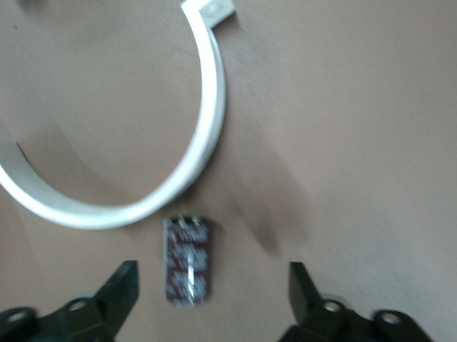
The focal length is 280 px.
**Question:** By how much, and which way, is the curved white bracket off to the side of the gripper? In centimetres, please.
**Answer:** 12.6 centimeters to the left.

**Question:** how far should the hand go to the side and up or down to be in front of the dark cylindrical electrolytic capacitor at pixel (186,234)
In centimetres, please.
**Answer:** 1.5 centimeters to the left, 2.8 centimeters up.

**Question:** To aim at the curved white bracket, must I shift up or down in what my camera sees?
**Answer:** Up.

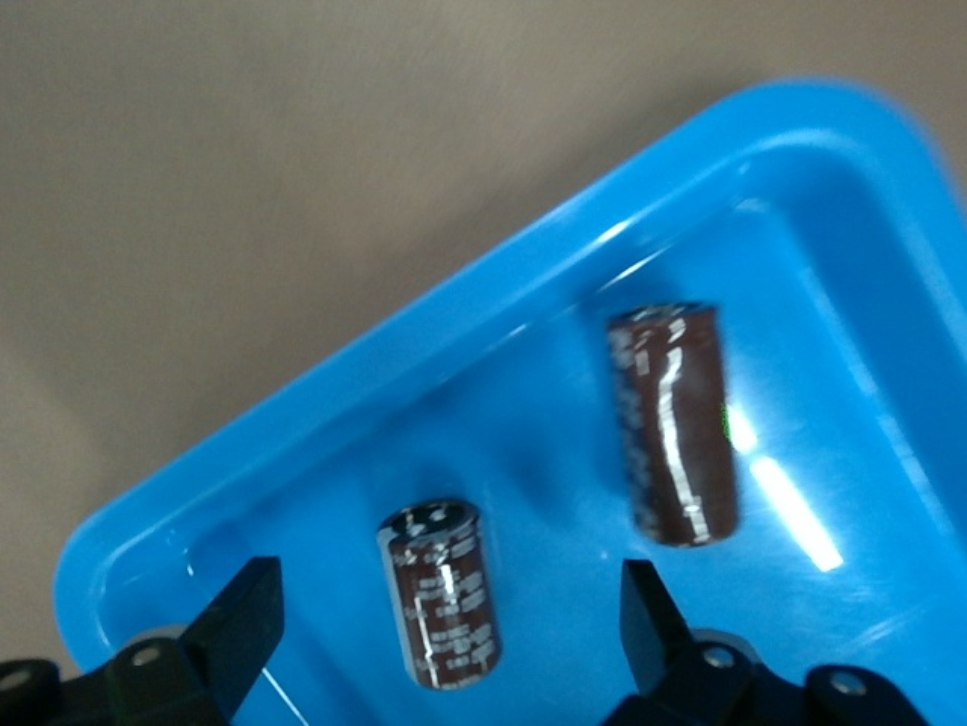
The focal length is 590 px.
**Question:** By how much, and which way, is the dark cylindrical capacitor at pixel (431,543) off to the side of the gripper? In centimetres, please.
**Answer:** 0.5 centimeters to the left.

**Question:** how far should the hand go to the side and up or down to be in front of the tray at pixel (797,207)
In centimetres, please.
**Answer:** 9.2 centimeters to the right, 10.5 centimeters up.

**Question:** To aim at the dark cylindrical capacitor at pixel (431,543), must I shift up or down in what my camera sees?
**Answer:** Up.

